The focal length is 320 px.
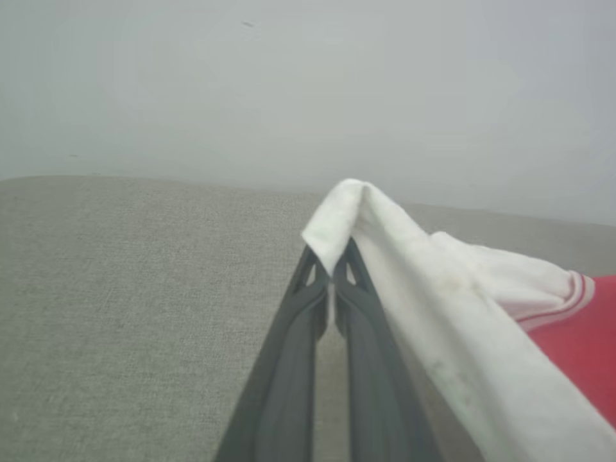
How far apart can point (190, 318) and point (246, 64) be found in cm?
37.1

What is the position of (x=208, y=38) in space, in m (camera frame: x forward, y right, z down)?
(0.434, -0.137, -0.265)

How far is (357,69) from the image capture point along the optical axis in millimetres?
454

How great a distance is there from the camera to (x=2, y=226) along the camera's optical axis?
1.013 ft

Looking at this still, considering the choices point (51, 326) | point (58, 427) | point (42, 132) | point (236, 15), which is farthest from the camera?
point (42, 132)

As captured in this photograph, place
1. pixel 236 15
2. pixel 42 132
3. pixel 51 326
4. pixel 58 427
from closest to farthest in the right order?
pixel 58 427 → pixel 51 326 → pixel 236 15 → pixel 42 132

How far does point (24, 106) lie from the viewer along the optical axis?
0.50m

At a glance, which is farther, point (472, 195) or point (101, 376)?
point (472, 195)

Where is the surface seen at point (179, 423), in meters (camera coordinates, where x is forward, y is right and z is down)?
(0.189, -0.073, 0.111)

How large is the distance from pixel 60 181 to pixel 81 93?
0.607 ft

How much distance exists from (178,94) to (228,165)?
0.13 m

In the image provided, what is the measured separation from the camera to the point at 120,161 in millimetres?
555

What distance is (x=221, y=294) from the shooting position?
0.863 feet

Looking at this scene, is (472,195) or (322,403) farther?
(472,195)

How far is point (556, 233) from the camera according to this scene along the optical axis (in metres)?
0.41

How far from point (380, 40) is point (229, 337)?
429 mm

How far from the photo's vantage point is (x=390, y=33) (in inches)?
16.62

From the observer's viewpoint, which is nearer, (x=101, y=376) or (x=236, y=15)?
(x=101, y=376)

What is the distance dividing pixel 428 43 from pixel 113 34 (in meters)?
0.44

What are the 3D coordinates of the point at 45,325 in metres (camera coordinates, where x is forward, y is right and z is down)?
(0.230, -0.181, 0.065)

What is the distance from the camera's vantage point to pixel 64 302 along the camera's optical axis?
0.806 ft

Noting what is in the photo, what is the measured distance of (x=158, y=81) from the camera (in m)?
0.47
